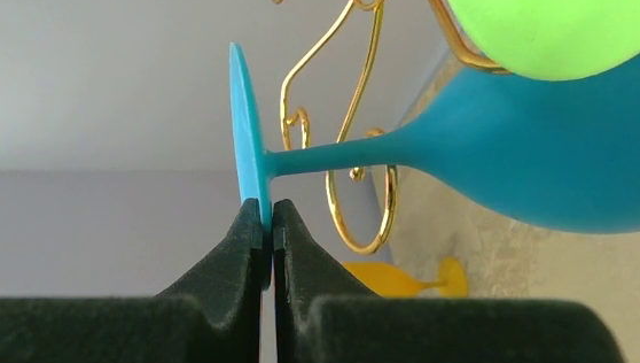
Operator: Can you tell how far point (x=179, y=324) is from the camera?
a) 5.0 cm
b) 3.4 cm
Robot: b
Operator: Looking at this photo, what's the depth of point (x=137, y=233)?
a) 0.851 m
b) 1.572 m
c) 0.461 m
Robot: a
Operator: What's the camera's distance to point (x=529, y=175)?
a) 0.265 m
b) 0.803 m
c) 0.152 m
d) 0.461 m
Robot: c
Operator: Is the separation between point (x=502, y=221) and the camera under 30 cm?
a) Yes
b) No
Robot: b
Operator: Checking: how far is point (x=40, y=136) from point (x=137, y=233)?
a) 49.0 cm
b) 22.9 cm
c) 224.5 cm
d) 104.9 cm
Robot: b
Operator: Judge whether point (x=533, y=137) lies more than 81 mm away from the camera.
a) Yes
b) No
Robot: a
